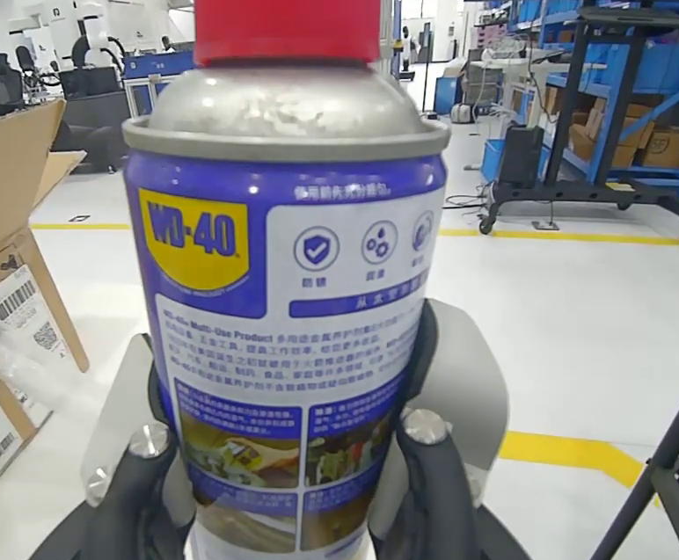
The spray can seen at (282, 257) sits 0.067 metres from the camera.
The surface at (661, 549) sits 0.886 metres from the camera.
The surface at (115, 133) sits 4.333 metres from the camera.
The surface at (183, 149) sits 0.065 metres from the camera.
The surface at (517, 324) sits 1.689 metres from the camera.
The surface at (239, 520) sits 0.088 metres from the camera.
